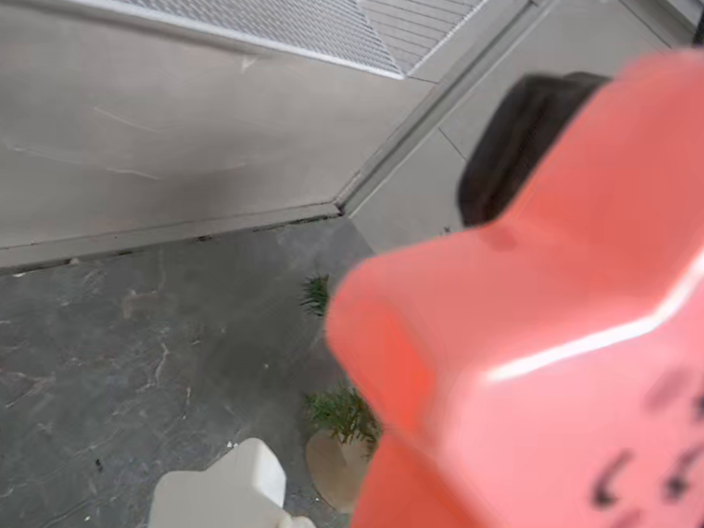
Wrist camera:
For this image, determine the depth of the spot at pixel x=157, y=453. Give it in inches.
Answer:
Roughly 16.0 in
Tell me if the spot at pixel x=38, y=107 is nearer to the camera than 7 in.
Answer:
No
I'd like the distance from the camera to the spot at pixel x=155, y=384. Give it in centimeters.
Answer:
Roughly 44.6 cm
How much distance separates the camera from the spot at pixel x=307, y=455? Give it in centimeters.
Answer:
Roughly 52.8 cm
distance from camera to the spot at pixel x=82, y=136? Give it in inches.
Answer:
Roughly 15.8 in
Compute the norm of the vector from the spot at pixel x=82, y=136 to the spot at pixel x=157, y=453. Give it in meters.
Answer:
Roughly 0.251 m
